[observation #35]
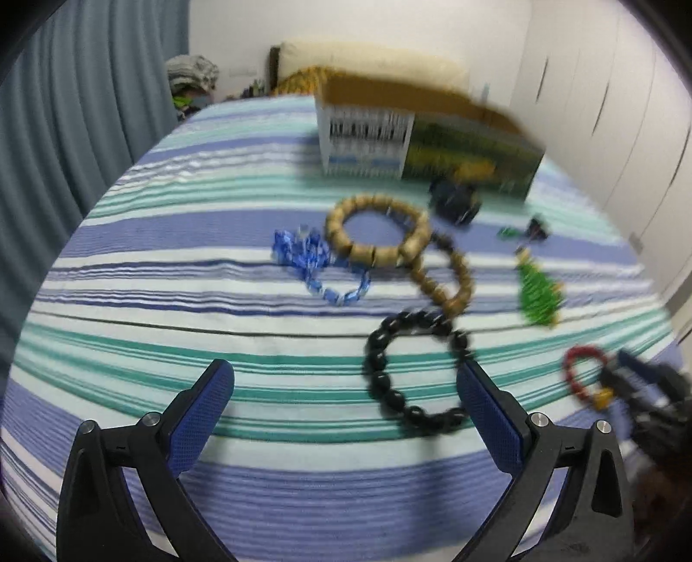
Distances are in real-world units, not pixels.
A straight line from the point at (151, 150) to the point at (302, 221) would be 0.380m long.
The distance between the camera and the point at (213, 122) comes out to 0.414m.
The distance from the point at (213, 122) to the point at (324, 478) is 0.578m.
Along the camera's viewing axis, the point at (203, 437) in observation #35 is 0.074m out.
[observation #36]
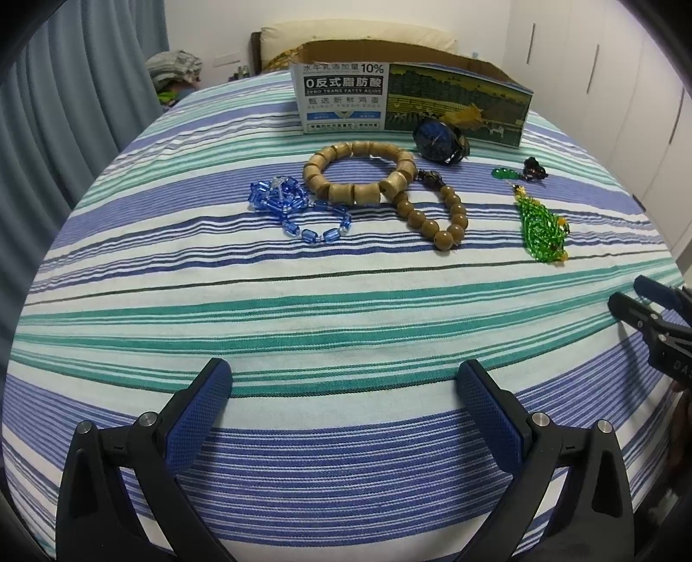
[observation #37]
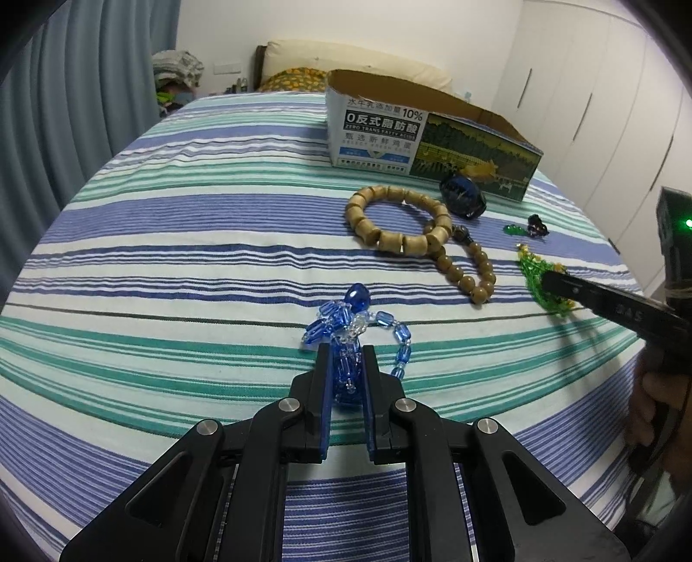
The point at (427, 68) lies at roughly 1.676m from the camera.
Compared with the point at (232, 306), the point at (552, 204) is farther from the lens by 0.213m.
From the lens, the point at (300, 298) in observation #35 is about 0.167m away.
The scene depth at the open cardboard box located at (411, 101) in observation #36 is 0.218m.
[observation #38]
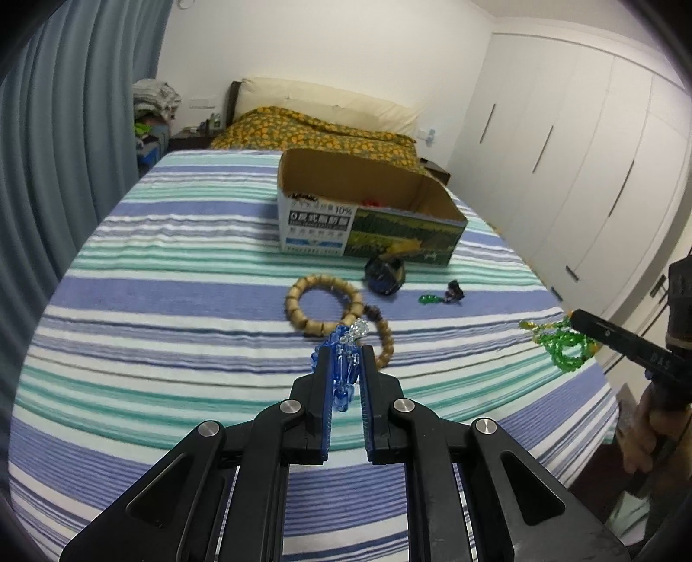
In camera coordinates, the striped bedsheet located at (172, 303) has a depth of 0.241m.
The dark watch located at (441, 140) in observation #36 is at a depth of 0.196m.
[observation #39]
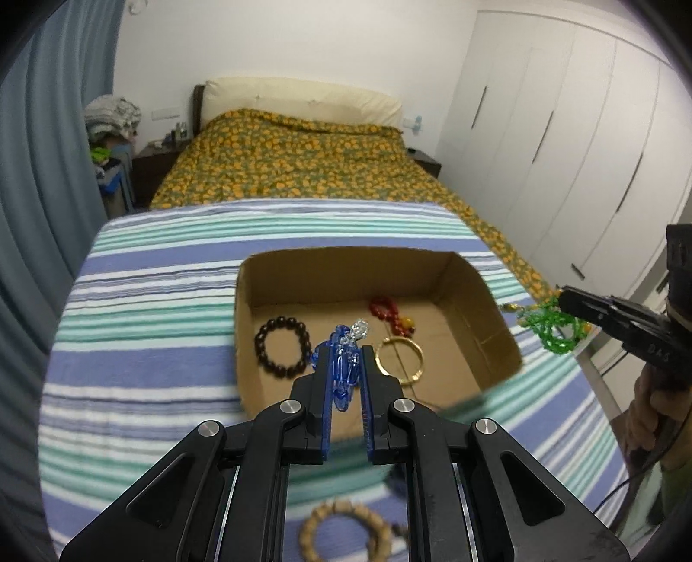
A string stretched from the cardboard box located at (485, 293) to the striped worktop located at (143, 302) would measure 0.463m.
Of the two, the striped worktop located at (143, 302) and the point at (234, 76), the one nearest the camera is the striped worktop located at (143, 302).
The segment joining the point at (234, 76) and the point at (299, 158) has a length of 0.934m.
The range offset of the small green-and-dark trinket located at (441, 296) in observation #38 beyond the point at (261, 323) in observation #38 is 0.106m.
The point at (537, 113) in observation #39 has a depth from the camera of 1.299m.
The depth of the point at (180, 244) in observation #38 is 0.309m.
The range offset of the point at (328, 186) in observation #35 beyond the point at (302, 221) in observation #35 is 0.040m.
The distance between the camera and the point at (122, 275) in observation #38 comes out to 0.242m.
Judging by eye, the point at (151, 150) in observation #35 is 0.337m from the camera.
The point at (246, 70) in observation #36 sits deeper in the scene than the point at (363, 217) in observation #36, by 1.450m.
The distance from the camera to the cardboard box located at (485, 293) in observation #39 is 0.317m.
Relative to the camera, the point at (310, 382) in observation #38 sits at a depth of 0.093m.
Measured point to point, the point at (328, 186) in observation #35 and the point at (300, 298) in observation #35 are 0.141m apart.
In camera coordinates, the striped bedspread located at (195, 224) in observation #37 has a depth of 0.171m.
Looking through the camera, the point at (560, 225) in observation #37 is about 0.299m away.
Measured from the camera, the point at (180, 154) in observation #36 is 0.236m away.
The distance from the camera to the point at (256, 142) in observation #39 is 1.512m.
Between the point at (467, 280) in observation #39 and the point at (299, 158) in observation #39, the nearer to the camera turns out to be the point at (467, 280) in observation #39.
